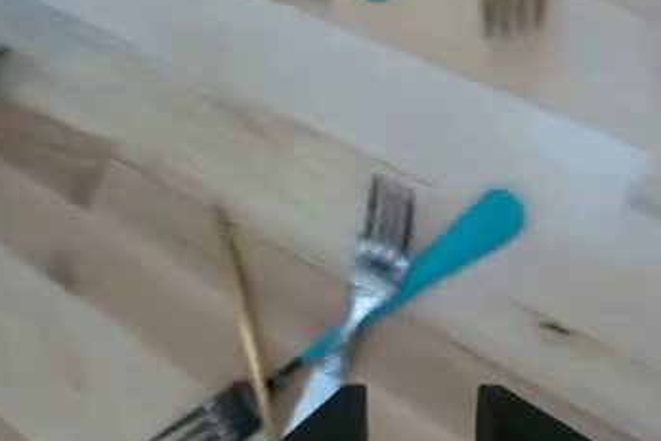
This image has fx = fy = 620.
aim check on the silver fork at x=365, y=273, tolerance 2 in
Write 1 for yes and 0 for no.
1
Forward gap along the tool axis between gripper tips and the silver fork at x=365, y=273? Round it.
0.16 m along the approach axis.
